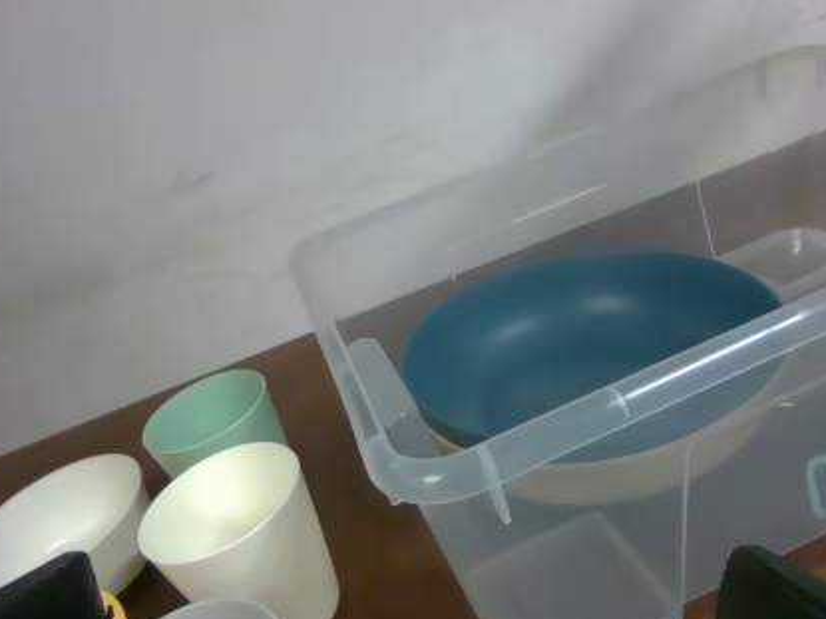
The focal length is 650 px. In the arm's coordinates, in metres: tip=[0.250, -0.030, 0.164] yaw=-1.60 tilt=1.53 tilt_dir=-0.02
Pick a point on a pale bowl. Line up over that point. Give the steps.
Pale bowl: at (653, 464)
Going straight down, the gripper lands: below the image
Offset right in the image ≈ 0.059 m
Offset up in the image ≈ 0.105 m
Image right, in the arm's axes = (cos(yaw), sin(yaw)) = (cos(-1.60), sin(-1.60)) = (-0.029, -1.000)
Image up, in the arm's axes = (-sin(yaw), cos(yaw)) = (1.000, -0.029)
Move = offset right * image right + offset up * image up = 0.059 * (-0.029, -1.000) + 0.105 * (1.000, -0.029) = (0.103, -0.062) m
Goal = tip + move = (0.250, -0.030) + (0.103, -0.062) = (0.353, -0.092) m
Length of the move = sqrt(0.103^2 + (-0.062)^2) = 0.120 m
Lined up already (within 0.02 m)? 0.120 >= 0.02, so no
